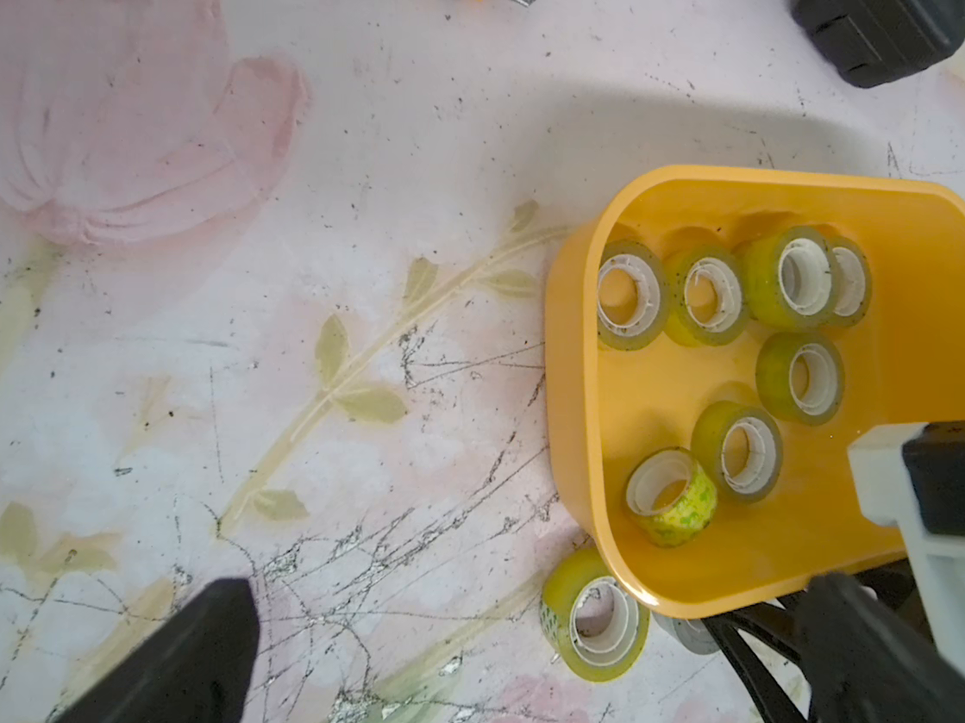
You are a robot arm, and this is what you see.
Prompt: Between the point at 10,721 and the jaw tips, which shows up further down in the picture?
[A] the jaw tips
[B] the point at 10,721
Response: B

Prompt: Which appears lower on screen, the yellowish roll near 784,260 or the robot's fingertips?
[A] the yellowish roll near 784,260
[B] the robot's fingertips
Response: B

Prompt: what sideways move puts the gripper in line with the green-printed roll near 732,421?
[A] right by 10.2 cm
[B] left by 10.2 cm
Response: A

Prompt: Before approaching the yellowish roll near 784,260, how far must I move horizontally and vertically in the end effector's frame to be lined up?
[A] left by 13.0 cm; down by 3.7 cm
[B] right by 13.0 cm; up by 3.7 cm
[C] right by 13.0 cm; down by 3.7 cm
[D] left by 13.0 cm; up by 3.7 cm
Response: C

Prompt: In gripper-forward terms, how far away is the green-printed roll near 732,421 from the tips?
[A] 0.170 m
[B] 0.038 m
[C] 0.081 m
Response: A

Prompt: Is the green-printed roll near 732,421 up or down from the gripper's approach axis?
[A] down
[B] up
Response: A

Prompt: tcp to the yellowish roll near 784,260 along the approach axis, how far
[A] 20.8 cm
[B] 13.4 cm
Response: A

